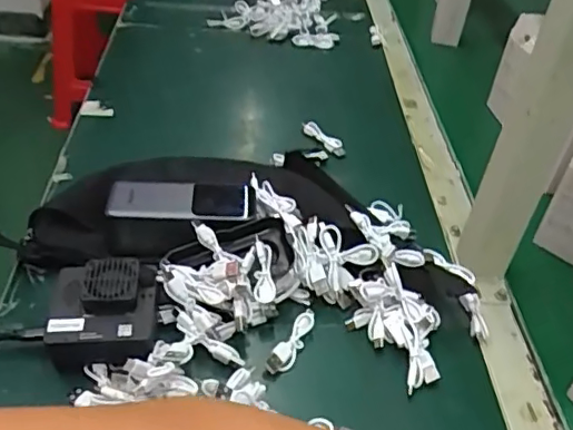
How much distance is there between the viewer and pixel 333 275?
0.53 metres

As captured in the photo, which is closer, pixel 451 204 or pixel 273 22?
pixel 451 204

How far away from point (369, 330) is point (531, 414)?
0.14 m

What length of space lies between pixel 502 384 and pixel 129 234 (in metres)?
0.34

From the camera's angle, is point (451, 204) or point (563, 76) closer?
point (563, 76)

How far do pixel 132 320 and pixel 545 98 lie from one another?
34.3 cm

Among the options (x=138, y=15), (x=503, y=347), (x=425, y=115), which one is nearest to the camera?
(x=503, y=347)

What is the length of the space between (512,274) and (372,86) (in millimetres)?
394

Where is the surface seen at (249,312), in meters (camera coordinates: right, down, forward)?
(-0.030, 0.079, 0.503)

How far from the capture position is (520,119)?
1.518 feet

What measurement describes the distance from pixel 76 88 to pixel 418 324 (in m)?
1.50

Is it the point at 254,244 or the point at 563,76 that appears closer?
the point at 563,76

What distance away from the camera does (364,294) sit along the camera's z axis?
51.0cm

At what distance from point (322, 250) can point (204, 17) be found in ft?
1.79

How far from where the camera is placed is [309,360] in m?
0.51

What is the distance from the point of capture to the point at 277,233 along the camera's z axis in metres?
0.54

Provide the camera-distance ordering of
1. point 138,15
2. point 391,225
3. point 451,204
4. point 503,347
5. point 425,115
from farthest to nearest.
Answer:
point 138,15 > point 425,115 > point 451,204 > point 391,225 > point 503,347

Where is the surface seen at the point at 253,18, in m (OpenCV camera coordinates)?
(-0.050, -0.297, 0.940)

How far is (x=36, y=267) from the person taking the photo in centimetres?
53.9

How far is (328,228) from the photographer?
1.761 ft

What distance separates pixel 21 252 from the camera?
538mm

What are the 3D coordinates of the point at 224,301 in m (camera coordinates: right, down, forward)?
(-0.050, 0.069, 0.498)

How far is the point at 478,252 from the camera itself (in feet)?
1.83
